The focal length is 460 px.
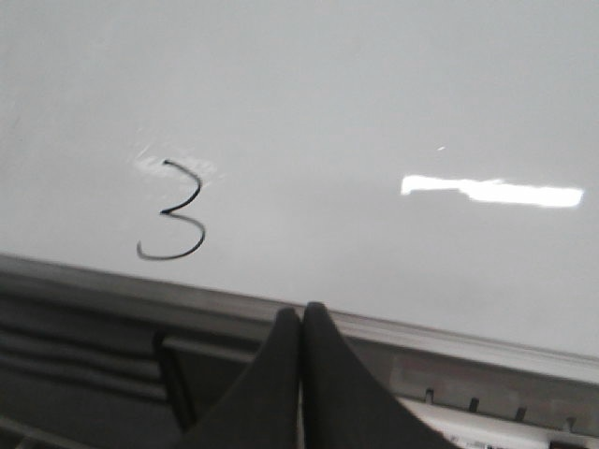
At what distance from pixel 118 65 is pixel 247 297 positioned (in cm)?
23.3

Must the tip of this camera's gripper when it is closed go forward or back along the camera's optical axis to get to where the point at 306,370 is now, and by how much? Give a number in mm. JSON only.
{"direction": "back", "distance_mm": 26}

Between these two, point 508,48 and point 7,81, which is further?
point 7,81

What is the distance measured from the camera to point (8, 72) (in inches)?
17.32

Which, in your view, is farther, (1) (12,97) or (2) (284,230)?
(1) (12,97)

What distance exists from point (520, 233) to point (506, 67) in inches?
4.46

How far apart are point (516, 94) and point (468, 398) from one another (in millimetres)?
276

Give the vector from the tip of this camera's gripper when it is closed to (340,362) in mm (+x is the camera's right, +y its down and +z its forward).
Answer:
(6, -4, -32)

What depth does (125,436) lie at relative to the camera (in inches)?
26.27

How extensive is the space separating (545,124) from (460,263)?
0.109 metres

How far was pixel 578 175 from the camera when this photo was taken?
12.04 inches

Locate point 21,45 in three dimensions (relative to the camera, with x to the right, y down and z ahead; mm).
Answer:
(-264, -159, 434)

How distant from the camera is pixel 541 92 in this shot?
30.8 cm

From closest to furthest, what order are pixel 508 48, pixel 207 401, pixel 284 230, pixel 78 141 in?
pixel 508 48 < pixel 284 230 < pixel 78 141 < pixel 207 401

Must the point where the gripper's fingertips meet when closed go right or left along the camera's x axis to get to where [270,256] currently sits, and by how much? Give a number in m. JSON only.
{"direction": "left", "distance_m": 0.027}

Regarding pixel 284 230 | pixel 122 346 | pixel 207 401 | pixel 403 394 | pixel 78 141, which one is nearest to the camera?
pixel 284 230

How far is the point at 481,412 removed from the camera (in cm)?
43.4

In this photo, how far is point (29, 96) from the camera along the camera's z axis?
1.426 feet

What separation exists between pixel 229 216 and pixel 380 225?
12.5cm

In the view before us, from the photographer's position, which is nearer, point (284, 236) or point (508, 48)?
point (508, 48)

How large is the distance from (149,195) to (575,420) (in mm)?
420

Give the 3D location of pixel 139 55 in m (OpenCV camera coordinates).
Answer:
(-0.141, -0.137, 0.397)

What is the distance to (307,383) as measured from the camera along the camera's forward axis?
91 mm

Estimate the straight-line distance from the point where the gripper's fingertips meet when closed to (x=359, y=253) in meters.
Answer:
0.239

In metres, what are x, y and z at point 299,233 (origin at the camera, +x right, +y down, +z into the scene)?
(-0.003, 0.015, 0.365)

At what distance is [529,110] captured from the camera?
1.022 ft

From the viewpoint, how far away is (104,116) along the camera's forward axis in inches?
16.22
